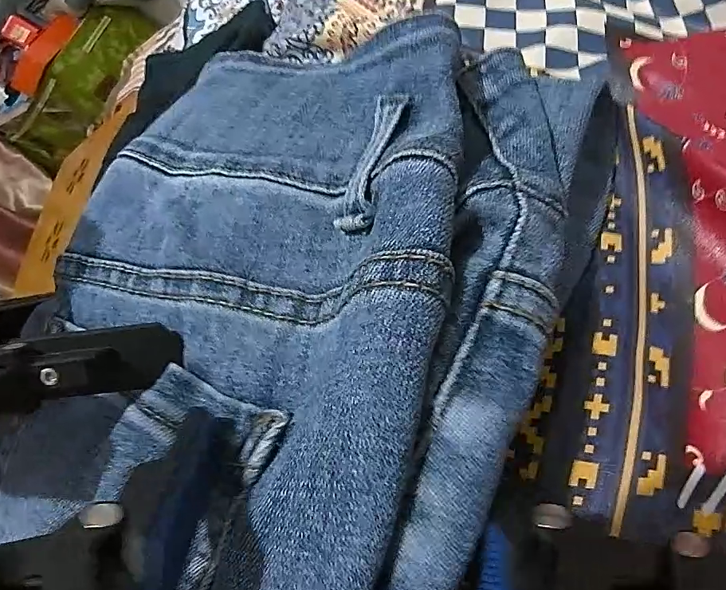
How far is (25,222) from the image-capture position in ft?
4.773

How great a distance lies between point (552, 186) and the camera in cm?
11.0

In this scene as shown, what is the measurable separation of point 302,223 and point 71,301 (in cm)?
9.3

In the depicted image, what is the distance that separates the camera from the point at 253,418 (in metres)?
0.112

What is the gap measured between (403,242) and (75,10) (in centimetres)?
170.2

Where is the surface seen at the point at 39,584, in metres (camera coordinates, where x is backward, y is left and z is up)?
(-0.056, 0.051, -0.047)

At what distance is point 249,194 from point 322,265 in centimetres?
3.8

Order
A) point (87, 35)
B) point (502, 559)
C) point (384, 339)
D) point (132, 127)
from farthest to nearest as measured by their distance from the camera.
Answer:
point (87, 35)
point (132, 127)
point (384, 339)
point (502, 559)

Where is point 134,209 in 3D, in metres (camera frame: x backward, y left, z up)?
(-0.160, 0.081, 0.031)

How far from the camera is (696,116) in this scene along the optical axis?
0.136m

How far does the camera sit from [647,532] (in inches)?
3.83

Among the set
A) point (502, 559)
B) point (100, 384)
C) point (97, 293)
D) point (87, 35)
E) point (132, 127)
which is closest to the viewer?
point (502, 559)

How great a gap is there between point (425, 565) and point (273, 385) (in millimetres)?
56

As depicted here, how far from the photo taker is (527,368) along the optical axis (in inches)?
3.85

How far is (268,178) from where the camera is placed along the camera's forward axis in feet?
0.472

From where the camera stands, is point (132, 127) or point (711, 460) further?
point (132, 127)

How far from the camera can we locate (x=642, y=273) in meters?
0.129

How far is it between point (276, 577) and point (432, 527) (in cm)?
3.2

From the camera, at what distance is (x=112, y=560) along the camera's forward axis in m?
0.066

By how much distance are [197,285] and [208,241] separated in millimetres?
14

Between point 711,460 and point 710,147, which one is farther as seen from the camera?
point 710,147

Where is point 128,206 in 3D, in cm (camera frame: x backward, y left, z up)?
(-16.2, 8.4, 3.3)
